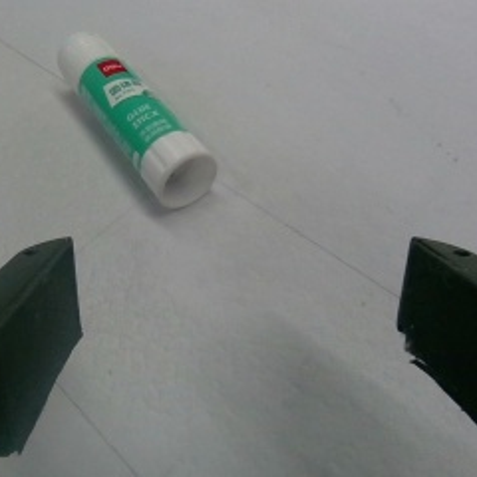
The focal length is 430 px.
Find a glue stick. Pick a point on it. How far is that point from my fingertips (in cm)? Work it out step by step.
Where the fingertips would meet: at (234, 263), depth ≈ 11.2 cm
Glue stick: at (173, 161), depth ≈ 15.0 cm
Forward = object depth - fingertip depth = 15.0 - 11.2 = 3.8 cm
Right of the fingertips ≈ -1.8 cm
Down from the fingertips ≈ -3.3 cm
Straight-line distance = √(forward² + right² + down²) = √(3.8² + (-1.8)² + (-3.3)²) = 5.3 cm
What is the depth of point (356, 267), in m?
0.152
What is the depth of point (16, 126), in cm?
20.0
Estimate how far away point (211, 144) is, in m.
0.187
